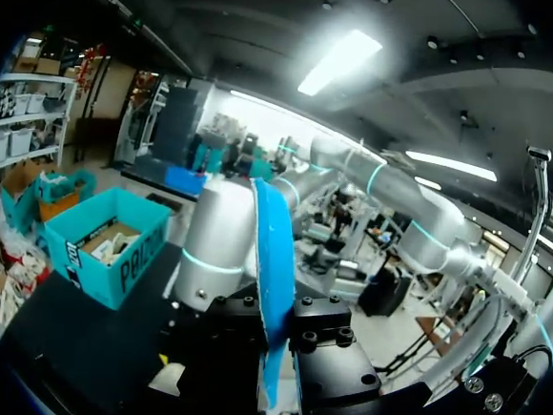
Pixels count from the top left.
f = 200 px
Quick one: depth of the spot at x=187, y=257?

Its depth is about 256 mm.

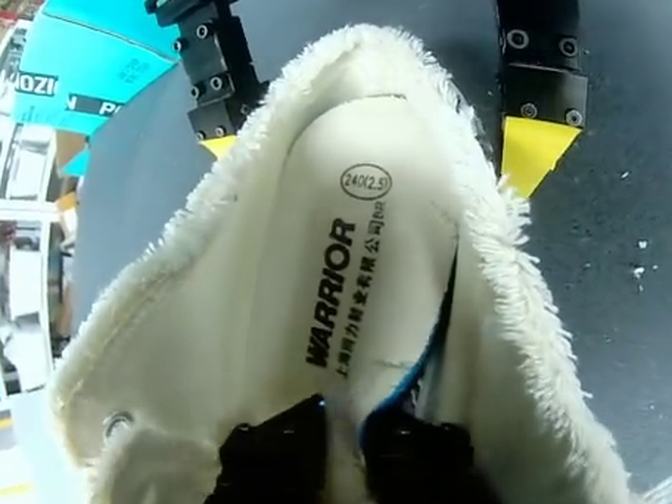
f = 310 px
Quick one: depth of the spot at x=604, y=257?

Its depth is about 78 mm.

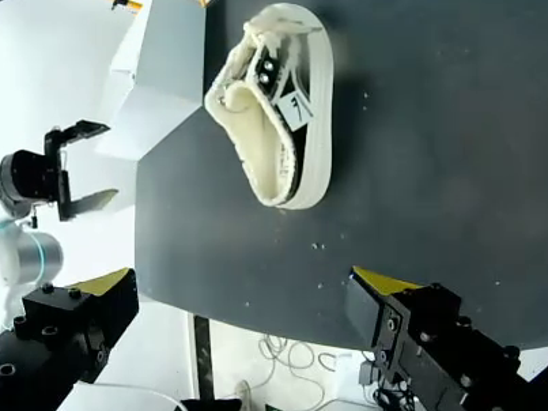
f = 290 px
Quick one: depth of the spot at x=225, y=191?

Its depth is about 430 mm.

